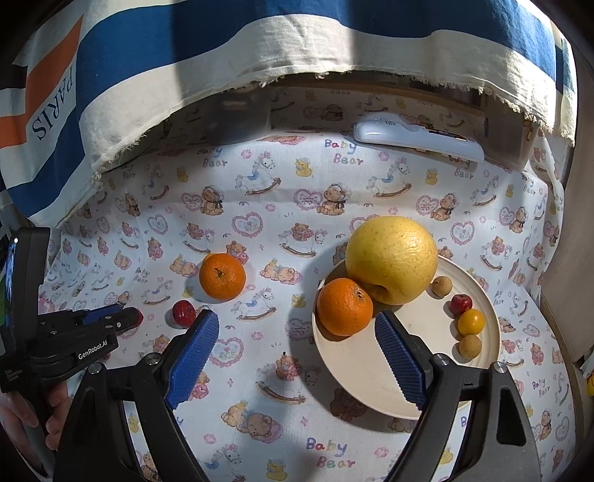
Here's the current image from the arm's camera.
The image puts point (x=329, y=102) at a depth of 264 mm.
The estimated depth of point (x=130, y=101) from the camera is 97 mm.
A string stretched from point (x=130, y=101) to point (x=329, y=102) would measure 251 mm.
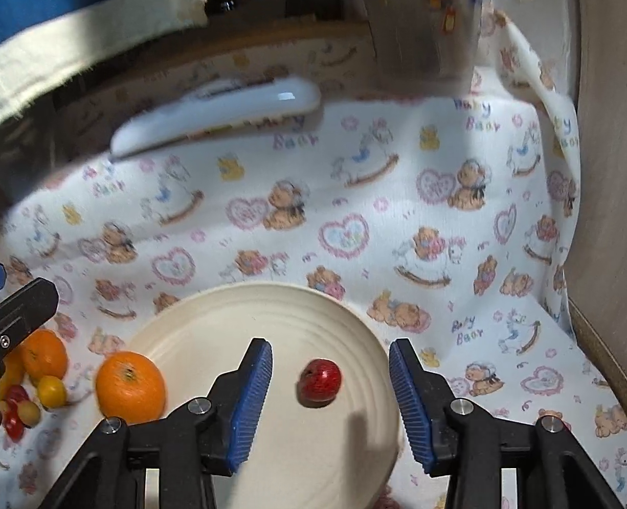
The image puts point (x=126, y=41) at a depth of 156 mm.
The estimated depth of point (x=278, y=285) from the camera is 230 mm.
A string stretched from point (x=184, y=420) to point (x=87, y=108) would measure 344 mm.
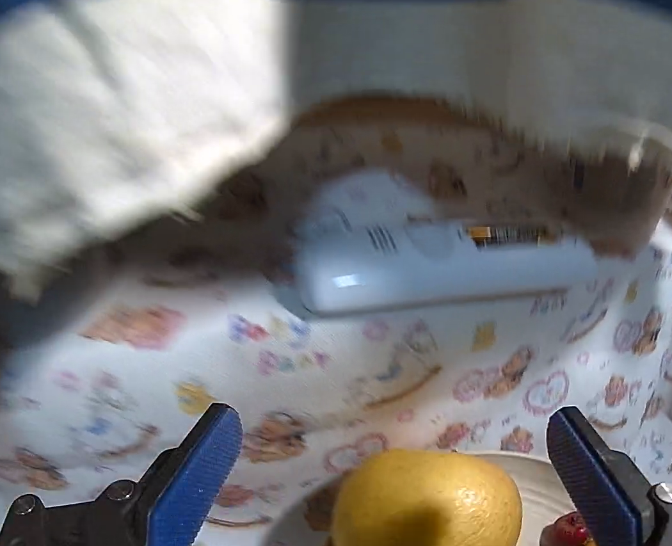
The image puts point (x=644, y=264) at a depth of 203 mm.
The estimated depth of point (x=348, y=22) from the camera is 142 mm.
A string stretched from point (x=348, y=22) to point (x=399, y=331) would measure 133 mm.
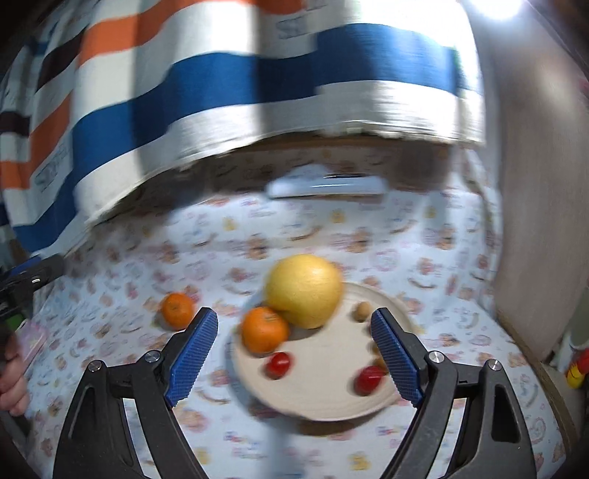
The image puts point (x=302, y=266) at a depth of 227 mm.
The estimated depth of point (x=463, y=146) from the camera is 248 mm.
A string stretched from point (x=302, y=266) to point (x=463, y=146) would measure 308 mm.
